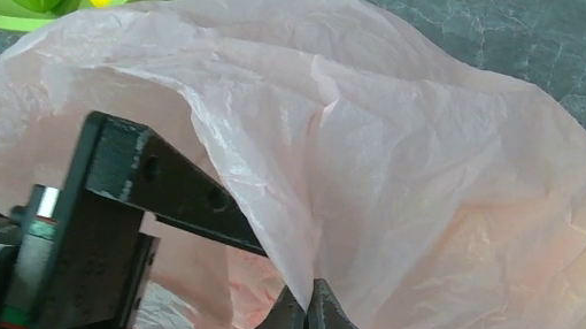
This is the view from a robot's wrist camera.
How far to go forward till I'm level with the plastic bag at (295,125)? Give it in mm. 35 millimetres
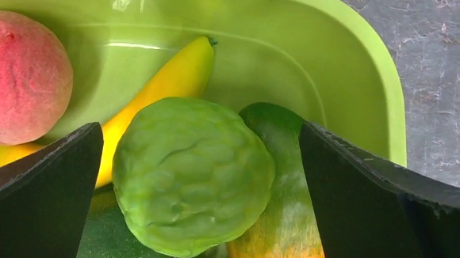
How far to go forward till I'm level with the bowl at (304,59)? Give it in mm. 62 millimetres
